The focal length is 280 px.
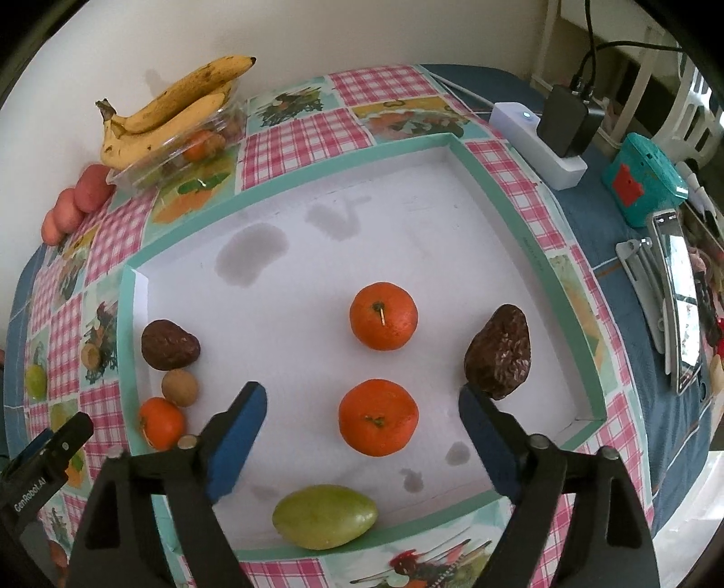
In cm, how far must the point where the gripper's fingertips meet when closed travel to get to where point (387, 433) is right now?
2.6

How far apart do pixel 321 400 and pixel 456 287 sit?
0.103m

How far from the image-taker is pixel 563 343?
135mm

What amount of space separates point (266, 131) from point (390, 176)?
16.9 cm

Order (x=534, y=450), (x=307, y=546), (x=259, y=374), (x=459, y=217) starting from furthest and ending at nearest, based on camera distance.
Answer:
(x=459, y=217) > (x=259, y=374) > (x=307, y=546) > (x=534, y=450)

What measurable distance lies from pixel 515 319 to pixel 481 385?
40 millimetres

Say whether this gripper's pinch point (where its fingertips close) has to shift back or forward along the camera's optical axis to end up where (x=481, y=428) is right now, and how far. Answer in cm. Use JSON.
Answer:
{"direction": "back", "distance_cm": 4.4}

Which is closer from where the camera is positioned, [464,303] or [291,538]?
[291,538]

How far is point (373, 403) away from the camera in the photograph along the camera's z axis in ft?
0.382

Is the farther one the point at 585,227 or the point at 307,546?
the point at 585,227

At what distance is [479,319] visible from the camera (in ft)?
0.505

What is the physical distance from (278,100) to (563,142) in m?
0.329

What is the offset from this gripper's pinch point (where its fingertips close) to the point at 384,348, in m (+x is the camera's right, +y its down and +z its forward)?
(0.011, -0.018, 0.008)

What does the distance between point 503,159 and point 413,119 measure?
98 mm

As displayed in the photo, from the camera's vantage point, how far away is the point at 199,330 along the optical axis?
0.167 m

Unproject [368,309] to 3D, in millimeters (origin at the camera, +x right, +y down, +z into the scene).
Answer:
(3, -1, 134)

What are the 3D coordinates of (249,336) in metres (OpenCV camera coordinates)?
(-0.069, 0.016, 0.162)

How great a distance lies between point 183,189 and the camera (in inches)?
8.75

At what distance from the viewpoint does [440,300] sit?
160mm

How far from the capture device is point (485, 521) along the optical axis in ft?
0.380

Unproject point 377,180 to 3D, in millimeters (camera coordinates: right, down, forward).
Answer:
(12, -98, 192)

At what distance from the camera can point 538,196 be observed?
180mm

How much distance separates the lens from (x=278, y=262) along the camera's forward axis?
0.177 metres

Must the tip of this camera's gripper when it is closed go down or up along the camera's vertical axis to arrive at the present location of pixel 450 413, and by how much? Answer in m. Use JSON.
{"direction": "down", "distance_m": 0.019}

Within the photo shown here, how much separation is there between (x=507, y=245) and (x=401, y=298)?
0.092 meters

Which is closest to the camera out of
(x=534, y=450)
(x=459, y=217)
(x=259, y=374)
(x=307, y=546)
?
(x=534, y=450)

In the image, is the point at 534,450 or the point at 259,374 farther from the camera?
the point at 259,374
